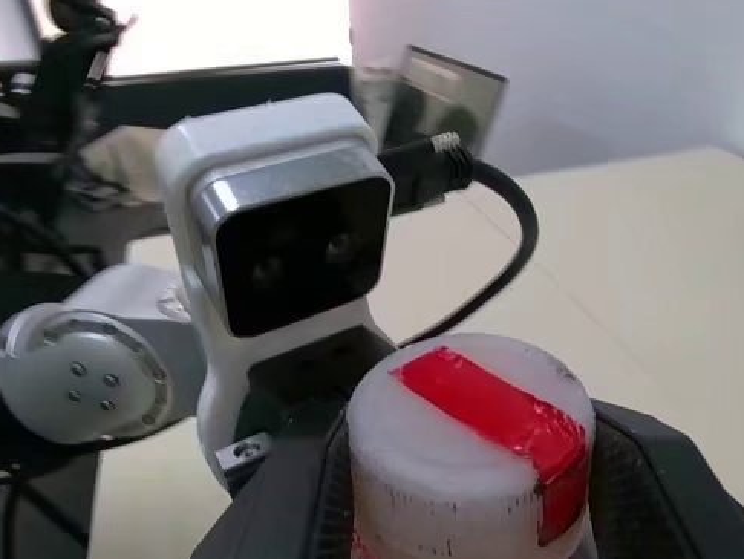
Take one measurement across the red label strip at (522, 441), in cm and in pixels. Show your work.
True size ≈ 3.4 cm
Edge pixels: (439, 346), (581, 507)
Size in pixels = √((581 − 439)² + (507 − 346)²) = 215 px
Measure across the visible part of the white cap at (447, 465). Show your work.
True size ≈ 3.3 cm
Edge pixels: (352, 465), (588, 465)
Size in pixels = 588 − 352 = 236 px
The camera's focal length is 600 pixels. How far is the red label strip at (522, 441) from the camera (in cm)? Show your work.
Distance from the camera = focal length × true size / size in pixels = 600 × 3.4 / 215 = 9.5 cm
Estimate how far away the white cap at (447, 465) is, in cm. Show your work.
Distance from the camera = focal length × true size / size in pixels = 600 × 3.3 / 236 = 8.4 cm
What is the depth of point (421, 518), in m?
0.082
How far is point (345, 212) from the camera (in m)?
0.134
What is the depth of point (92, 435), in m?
0.249
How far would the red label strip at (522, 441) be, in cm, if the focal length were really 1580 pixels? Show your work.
Distance from the camera = focal length × true size / size in pixels = 1580 × 3.4 / 215 = 25.0 cm
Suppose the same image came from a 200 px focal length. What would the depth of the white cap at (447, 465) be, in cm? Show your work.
Distance from the camera = focal length × true size / size in pixels = 200 × 3.3 / 236 = 2.8 cm
